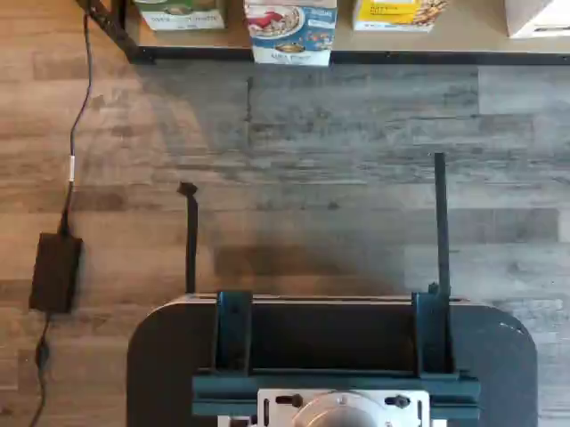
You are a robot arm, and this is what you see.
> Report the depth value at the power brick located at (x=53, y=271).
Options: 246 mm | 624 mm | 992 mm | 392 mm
992 mm
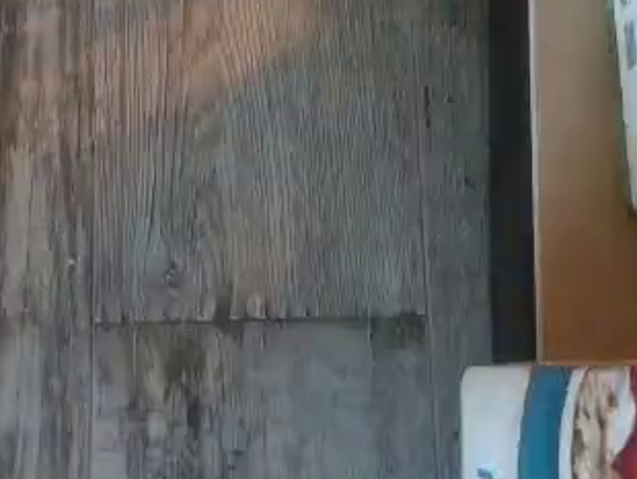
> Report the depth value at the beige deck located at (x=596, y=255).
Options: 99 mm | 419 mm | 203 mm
419 mm
